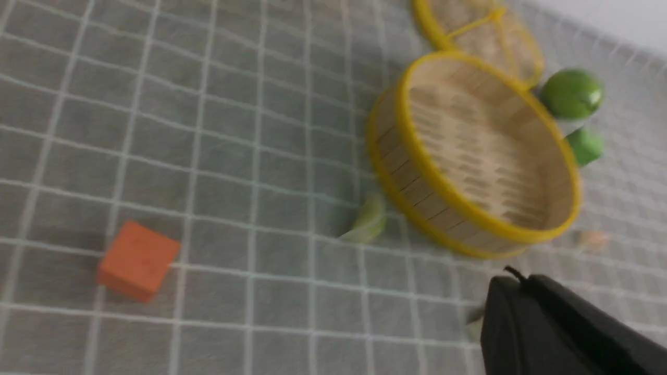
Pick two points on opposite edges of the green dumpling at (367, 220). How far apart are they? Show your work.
Physical span ≈ 2.4 cm
Edge pixels: (359, 214), (382, 230)
Apparent span = √((382 - 359)² + (230 - 214)²) = 28 px
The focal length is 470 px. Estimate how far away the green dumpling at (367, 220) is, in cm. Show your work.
Depth = focal length · physical span / apparent span = 470 · 2.4 / 28 = 40.3 cm
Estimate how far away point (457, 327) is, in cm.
39.0
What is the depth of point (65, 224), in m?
0.297
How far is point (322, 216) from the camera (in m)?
0.378
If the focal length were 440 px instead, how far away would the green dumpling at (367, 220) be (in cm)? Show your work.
Depth = focal length · physical span / apparent span = 440 · 2.4 / 28 = 37.7 cm
